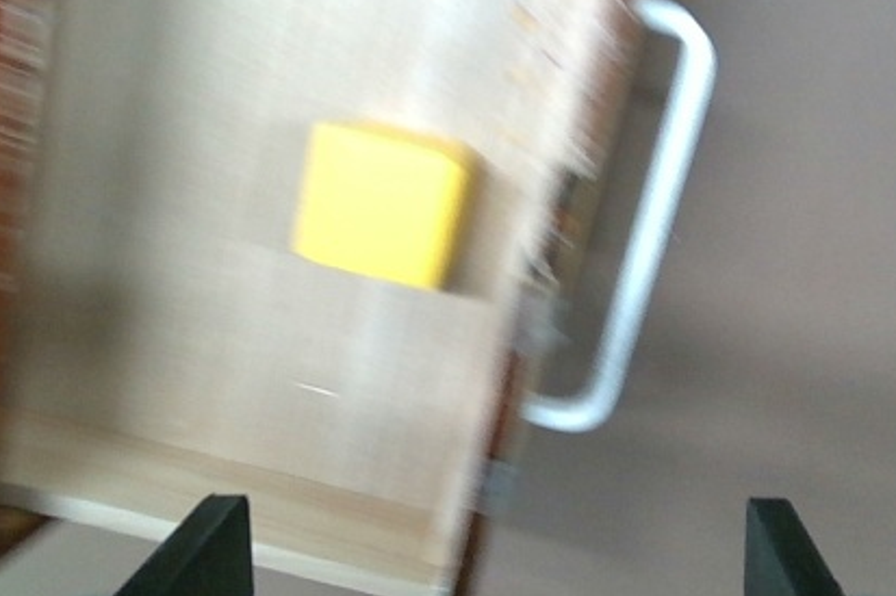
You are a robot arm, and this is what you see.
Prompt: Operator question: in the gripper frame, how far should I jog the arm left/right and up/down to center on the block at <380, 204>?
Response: 5.3 centimeters to the left, then 5.0 centimeters up.

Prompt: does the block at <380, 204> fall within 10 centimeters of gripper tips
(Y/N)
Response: N.

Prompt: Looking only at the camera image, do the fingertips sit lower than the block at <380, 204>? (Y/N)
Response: Y.

